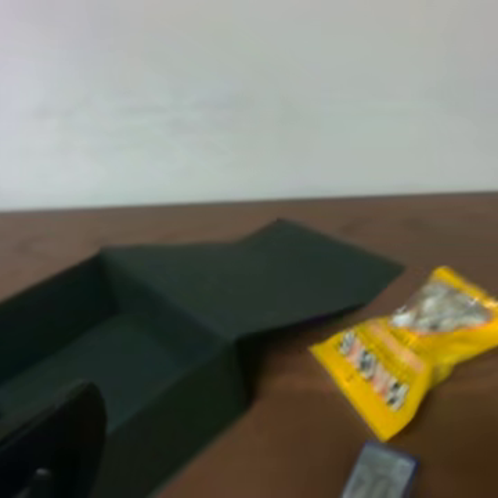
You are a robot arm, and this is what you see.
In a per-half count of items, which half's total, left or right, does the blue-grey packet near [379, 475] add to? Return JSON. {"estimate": "right"}
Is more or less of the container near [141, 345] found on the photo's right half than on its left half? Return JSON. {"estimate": "less"}
